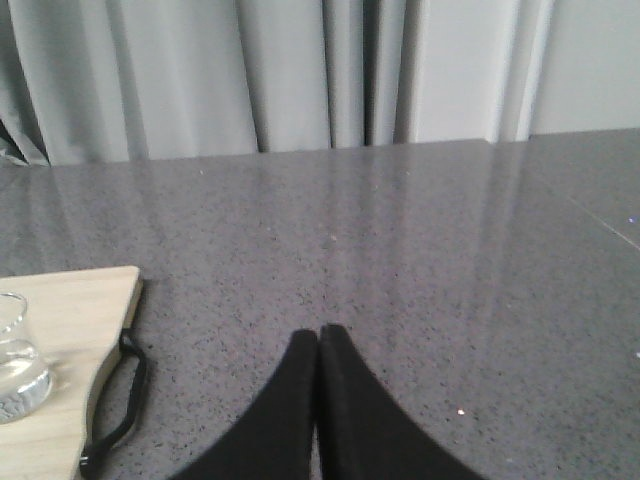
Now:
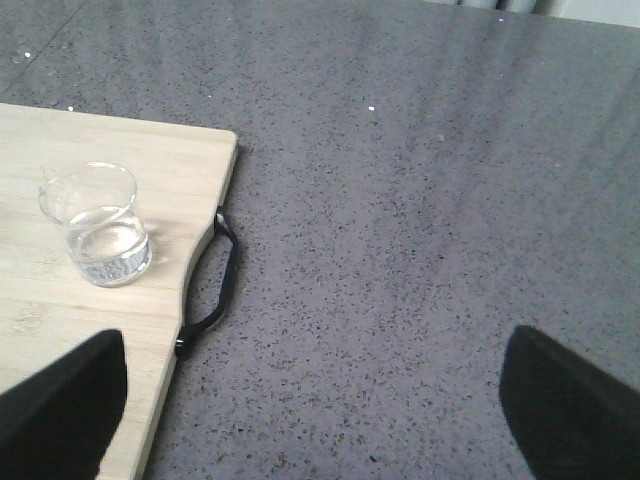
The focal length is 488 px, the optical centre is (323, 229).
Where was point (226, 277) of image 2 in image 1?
[134, 389]
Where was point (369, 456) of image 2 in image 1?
out of view
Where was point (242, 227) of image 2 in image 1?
[151, 345]
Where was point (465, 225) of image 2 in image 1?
[367, 298]
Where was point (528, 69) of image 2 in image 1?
[398, 179]
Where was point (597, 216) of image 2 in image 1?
[481, 269]
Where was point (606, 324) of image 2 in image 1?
[511, 349]
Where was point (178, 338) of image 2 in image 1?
[83, 455]
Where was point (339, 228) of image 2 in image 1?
[249, 325]
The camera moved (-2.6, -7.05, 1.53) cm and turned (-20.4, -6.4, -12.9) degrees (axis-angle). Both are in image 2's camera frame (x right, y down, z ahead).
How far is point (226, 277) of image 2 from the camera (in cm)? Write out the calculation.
Same point in image 1: (134, 389)
Lens distortion: small
With the camera's turn undone = (134, 389) rotated by (20.4, 6.4, 12.9) degrees = (190, 172)
Disparity in y = 172 - 277 = -105 px
Pixels from centre = 172 - 229 = -57 px
Depth = (focal length · move down - pixels from centre · move ahead) / disparity = (488 · (-7.05) - (-57) · 1.53) / (-105) = (-3440.4 - (-87.21)) / (-105) = -3353.19 / (-105) = 31.9 cm
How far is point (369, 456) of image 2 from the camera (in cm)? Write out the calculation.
Same point in image 1: out of view, so can't triangulate
Depth by eye ≈ 26.2 cm
